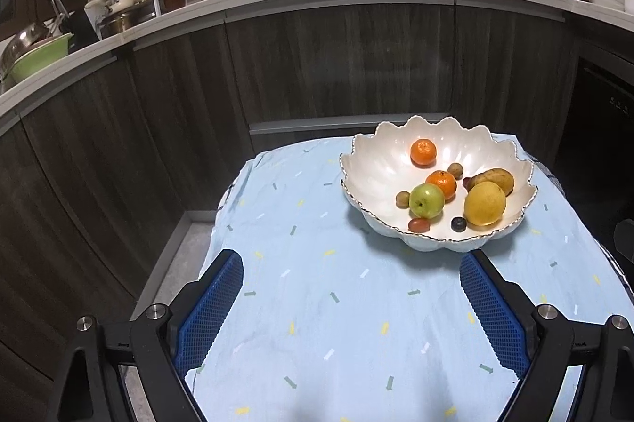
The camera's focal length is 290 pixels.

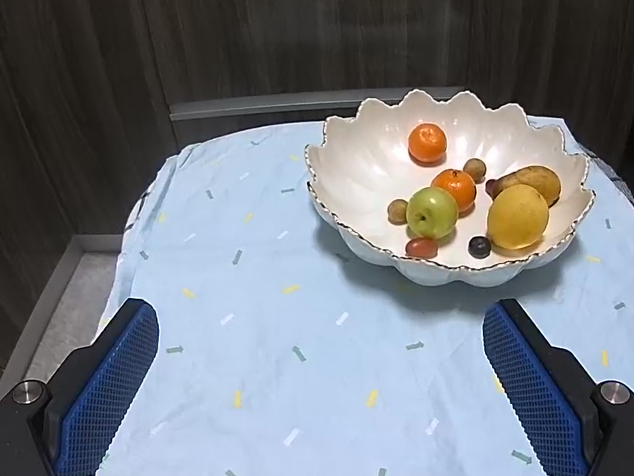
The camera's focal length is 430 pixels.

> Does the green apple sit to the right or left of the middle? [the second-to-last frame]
Right
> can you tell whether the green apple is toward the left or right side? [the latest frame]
Right
